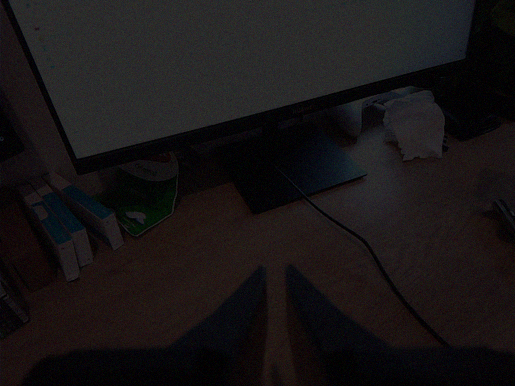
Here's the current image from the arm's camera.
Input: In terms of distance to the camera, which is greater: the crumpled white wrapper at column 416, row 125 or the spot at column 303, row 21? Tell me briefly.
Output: My answer is the crumpled white wrapper at column 416, row 125.
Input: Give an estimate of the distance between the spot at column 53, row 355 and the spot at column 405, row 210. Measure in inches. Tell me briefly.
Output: 17.1 in
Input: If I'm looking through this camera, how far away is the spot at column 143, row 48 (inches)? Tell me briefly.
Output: 14.7 in from the camera.
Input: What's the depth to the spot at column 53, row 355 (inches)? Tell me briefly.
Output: Depth: 14.0 in.
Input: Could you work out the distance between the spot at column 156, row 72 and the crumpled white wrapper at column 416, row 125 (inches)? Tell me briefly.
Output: My estimate is 15.7 in.
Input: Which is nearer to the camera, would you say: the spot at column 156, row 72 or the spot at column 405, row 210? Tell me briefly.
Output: The spot at column 156, row 72 is nearer.
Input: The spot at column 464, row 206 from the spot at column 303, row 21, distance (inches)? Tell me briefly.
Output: approx 12.2 in
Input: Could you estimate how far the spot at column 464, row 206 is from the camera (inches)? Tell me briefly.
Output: Maybe 19.0 in.
